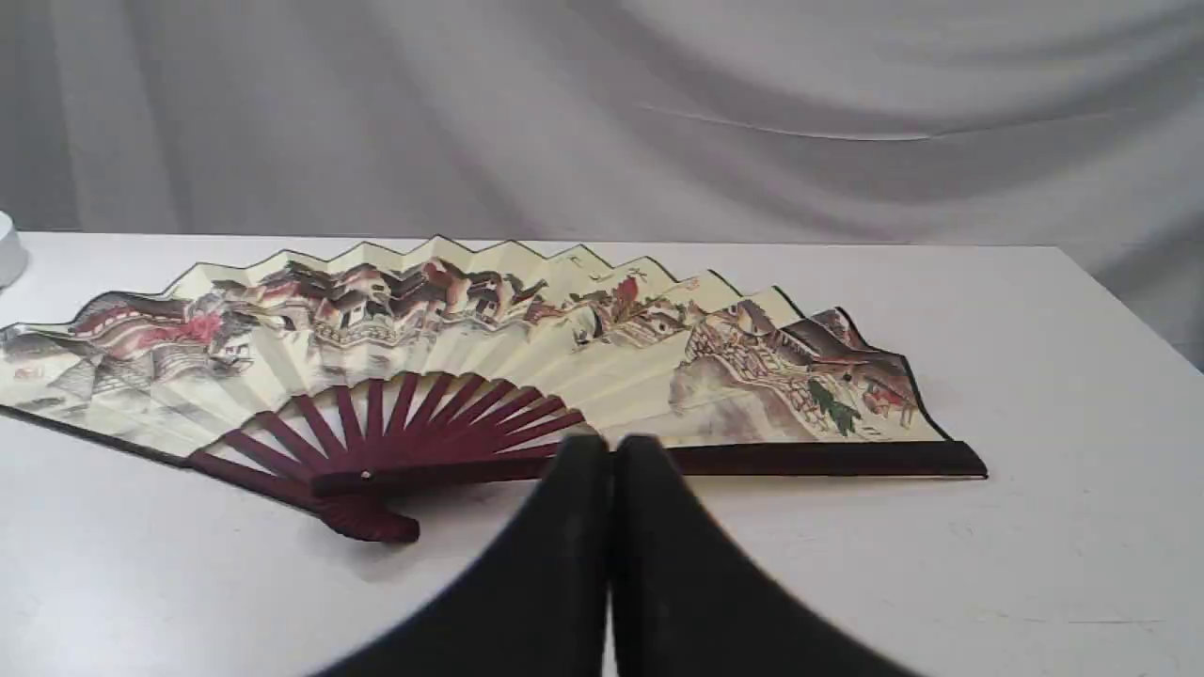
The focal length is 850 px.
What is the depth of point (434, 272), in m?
0.62
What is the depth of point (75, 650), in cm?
33.7
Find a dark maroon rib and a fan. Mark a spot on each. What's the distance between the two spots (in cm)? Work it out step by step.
Dark maroon rib: at (307, 454), depth: about 44.3 cm
Fan: at (373, 372), depth: about 50.8 cm
Difference across the image: about 3.9 cm
Depth difference = 50.8 - 44.3 = 6.5 cm
Total distance = sqrt(difference across the image^2 + depth difference^2) = sqrt(3.9^2 + 6.5^2) = 7.6 cm
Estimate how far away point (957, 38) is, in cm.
135.1
